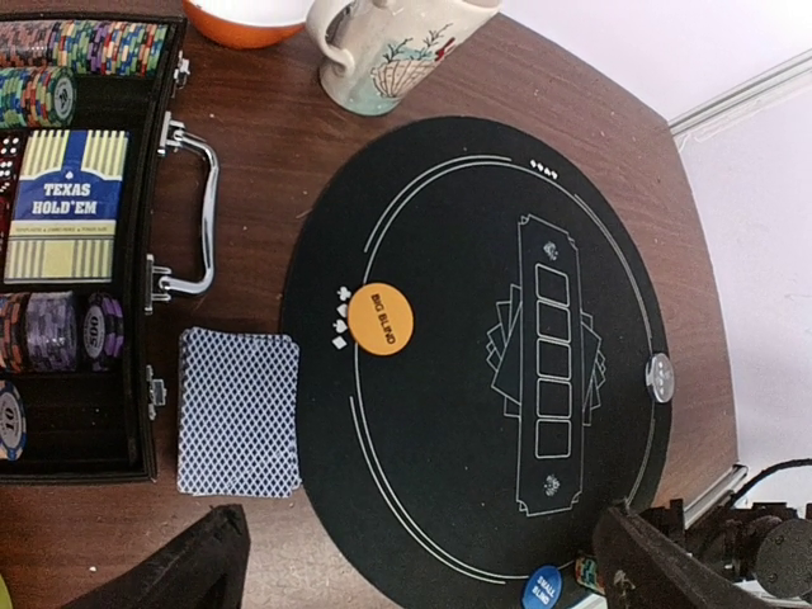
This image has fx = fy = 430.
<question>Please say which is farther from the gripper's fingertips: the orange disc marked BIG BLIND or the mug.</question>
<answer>mug</answer>
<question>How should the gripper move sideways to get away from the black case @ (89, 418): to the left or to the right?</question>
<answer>right</answer>
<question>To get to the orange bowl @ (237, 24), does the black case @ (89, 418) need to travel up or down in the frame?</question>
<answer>up</answer>
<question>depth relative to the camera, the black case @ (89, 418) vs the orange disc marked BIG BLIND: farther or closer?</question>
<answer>closer</answer>
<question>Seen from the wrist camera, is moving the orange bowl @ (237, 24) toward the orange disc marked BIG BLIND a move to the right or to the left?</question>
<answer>right</answer>
